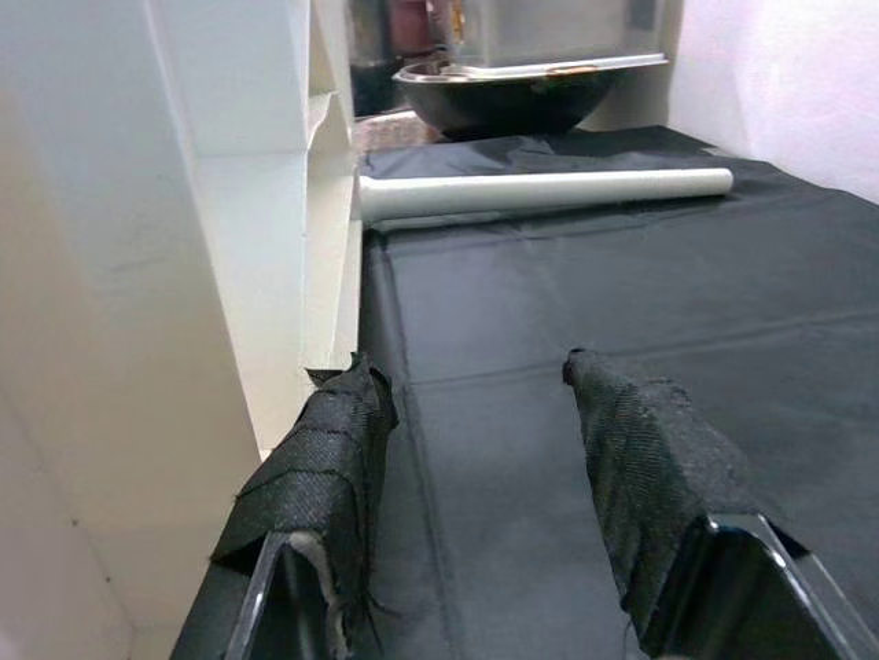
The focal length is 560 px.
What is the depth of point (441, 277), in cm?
47.0
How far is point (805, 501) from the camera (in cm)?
24.1
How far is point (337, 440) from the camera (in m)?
0.07
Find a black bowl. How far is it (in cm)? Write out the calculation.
Location: (464, 109)
Edges: (407, 98), (595, 107)
Apparent size = √((595 - 407)² + (107 - 98)²) = 188 px
Actual size ≈ 30.4 cm
Depth = focal length × actual size / apparent size = 560 × 30.4 / 188 = 90.6 cm
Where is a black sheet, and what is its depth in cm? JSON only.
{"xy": [743, 294], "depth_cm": 42.1}
